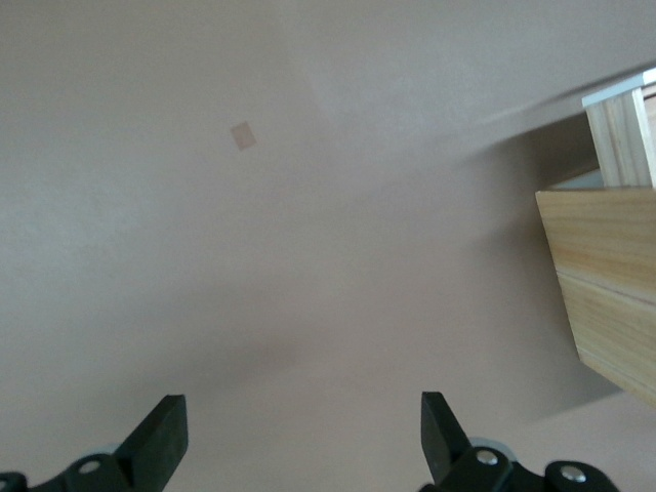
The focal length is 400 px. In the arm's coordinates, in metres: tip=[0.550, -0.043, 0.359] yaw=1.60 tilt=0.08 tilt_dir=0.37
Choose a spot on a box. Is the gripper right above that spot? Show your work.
Box: pixel (604, 277)
Spot straight below the gripper: (316, 253)
Gap right in the picture ≈ 0.328 m
Gap up in the picture ≈ -0.022 m
Picture right, in the arm's axes = (cos(yaw), sin(yaw)) = (cos(1.60), sin(1.60)) = (-0.029, 1.000)
Picture up, in the arm's axes = (-sin(yaw), cos(yaw)) = (-1.000, -0.029)
Move = gap right × picture right + gap up × picture up = 0.328 × (-0.029, 1.000) + (-0.022) × (-1.000, -0.029) = (0.012, 0.329) m
Goal = tip + move = (0.550, -0.043) + (0.012, 0.329) = (0.562, 0.286) m
Length of the move = √(0.012² + 0.329²) = 0.329 m
Lined up (within 0.02 m)? 0.329 ≥ 0.02, so no
